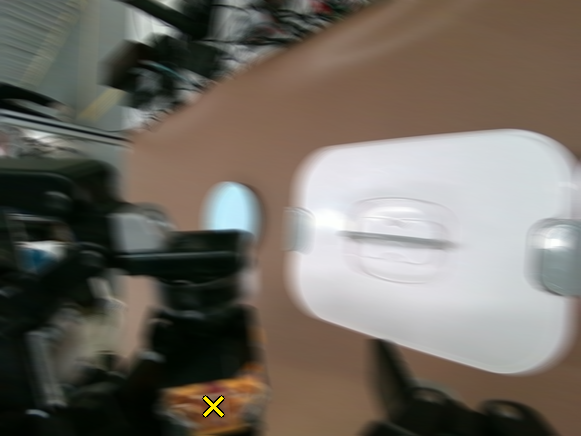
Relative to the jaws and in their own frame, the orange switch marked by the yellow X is 0.025 metres to the left, 0.022 metres down and 0.012 metres back.
